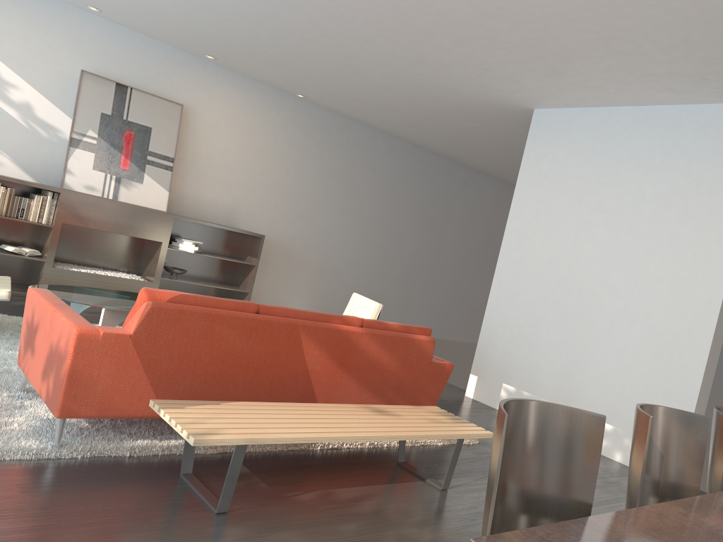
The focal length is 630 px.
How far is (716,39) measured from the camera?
4101 mm

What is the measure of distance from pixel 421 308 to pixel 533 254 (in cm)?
487

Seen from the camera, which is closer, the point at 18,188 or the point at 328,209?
the point at 18,188

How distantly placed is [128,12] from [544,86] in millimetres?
4360

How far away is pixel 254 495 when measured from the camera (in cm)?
302

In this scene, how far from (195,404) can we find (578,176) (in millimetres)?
4529

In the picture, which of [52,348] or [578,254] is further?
[578,254]

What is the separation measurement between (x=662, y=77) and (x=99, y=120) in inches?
225

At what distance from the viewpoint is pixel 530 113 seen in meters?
6.84

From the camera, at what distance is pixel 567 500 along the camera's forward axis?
1785 mm

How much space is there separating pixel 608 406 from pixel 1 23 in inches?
278

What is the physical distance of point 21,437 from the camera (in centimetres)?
297

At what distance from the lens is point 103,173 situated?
23.2 feet

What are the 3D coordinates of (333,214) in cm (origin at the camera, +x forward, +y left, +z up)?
(956, 43, 78)

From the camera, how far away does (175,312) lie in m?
3.04

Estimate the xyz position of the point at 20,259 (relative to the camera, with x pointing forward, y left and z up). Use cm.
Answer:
(683, 372, 7)

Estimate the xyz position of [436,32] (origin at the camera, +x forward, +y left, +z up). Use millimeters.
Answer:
(5132, -616, 1914)

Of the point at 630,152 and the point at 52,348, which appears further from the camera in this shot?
the point at 630,152

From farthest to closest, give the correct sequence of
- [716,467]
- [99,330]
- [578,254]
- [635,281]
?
1. [578,254]
2. [635,281]
3. [99,330]
4. [716,467]

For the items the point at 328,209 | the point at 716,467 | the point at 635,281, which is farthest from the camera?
the point at 328,209

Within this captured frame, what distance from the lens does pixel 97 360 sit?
289 cm

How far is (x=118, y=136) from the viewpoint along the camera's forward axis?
7169 millimetres

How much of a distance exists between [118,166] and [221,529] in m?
5.54
